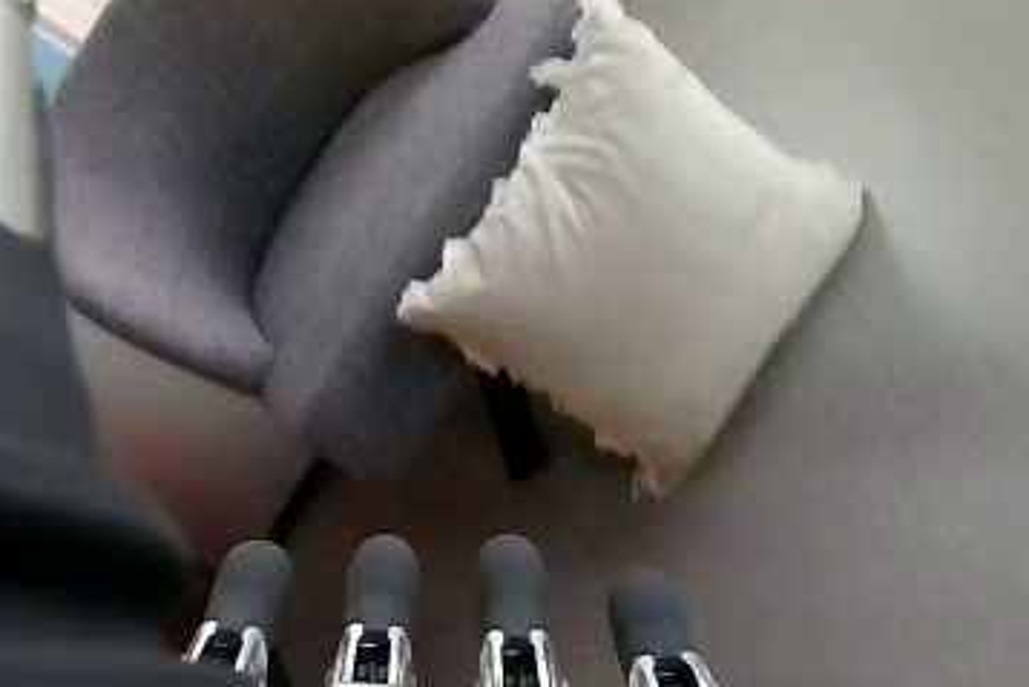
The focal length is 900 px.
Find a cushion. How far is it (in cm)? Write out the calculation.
Location: (630, 274)
Edge pixels: (530, 386), (724, 108)
Apparent size = √((724 - 530)² + (386 - 108)²) = 339 px
True size ≈ 37.3 cm
Distance = focal length · true size / apparent size = 900 · 37.3 / 339 = 99.0 cm
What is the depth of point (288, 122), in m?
1.572
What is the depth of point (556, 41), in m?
1.088
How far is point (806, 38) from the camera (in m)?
1.372
